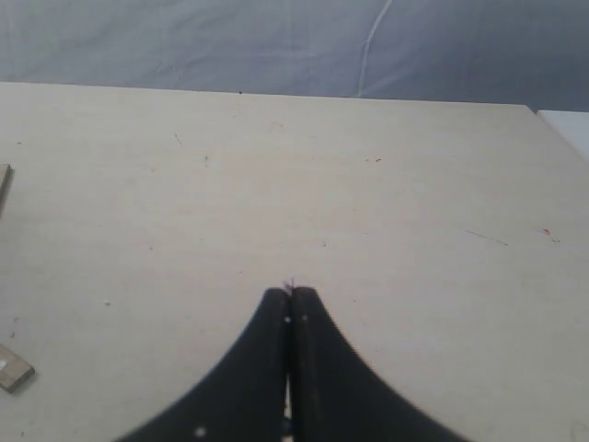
> How much distance separates the camera from the surface at (570,85)? Answer in inches. Answer in JSON.
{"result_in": 30.7}
> Find out if the surface at (468,31) is farther than 70 inches from the camera
Answer in JSON.
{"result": false}
> How far into the scene is the surface at (88,158), counting from the camera? Answer in inches. Answer in JSON.
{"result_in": 19.4}
> The surface at (440,87) is how far from the surface at (570,85)? Answer in inches. Answer in JSON.
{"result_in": 8.6}
> I'd like the distance from the camera to the surface at (419,53). Answer in inches. Answer in JSON.
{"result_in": 29.5}
> The surface at (465,381) is how far from the surface at (88,158)? Answer in inches. Answer in JSON.
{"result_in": 16.4}
